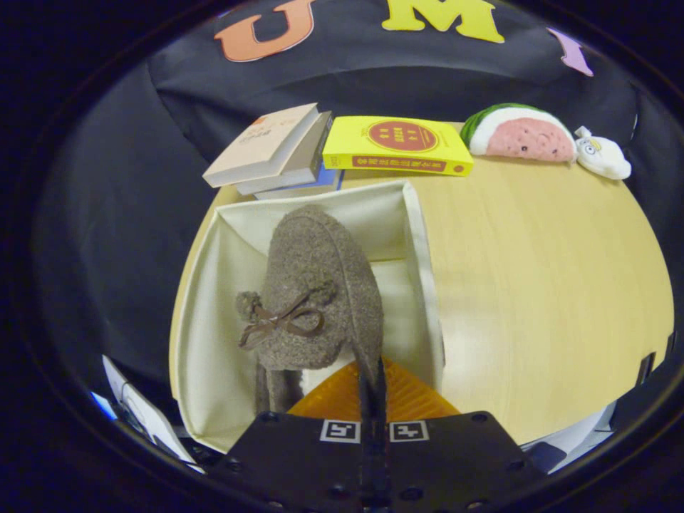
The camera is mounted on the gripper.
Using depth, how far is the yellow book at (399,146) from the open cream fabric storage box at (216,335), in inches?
15.8 inches
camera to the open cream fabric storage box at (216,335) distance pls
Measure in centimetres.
17.7 centimetres
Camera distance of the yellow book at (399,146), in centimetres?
34.5 centimetres
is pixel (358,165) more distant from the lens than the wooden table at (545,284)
Yes
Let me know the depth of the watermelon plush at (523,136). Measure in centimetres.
27.5 centimetres
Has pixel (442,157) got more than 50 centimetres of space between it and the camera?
No
